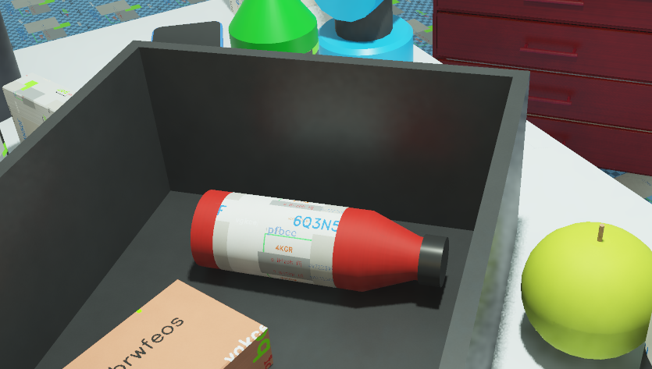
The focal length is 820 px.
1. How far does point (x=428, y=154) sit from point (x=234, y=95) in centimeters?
13.2
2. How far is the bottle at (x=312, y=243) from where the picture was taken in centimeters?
48.2
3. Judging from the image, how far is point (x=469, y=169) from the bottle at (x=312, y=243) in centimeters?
11.4
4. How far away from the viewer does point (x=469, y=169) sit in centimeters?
51.8
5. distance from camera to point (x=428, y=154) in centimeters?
52.1
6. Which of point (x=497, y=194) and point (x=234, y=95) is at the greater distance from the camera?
point (x=234, y=95)
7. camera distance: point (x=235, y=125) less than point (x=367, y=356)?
nope
